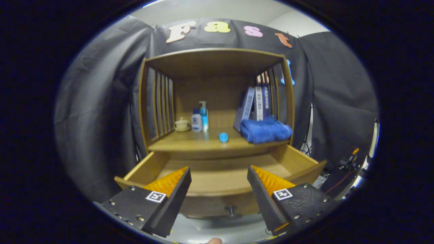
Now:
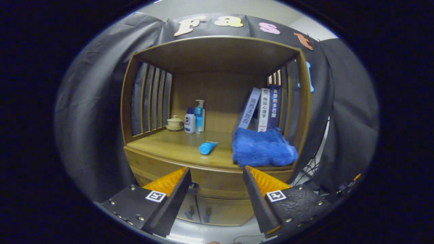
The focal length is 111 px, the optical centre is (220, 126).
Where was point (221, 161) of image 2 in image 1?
[240, 143]
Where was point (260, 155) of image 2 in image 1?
[268, 133]
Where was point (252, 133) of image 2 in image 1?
[255, 121]
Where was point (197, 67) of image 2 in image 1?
[197, 73]
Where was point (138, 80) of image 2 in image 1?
[136, 88]
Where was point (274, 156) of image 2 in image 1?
[276, 132]
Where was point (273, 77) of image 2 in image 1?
[261, 77]
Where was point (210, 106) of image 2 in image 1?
[211, 106]
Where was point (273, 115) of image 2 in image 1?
[266, 107]
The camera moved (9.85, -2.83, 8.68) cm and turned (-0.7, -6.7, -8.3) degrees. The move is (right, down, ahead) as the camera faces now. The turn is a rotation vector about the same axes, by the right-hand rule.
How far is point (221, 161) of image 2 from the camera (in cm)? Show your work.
Match in image 1: (240, 143)
Lens distortion: too large to triangulate
Depth ~ 27.5 cm
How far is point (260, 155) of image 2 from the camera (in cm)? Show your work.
Match in image 1: (268, 133)
Lens distortion: too large to triangulate
Depth ~ 23.1 cm
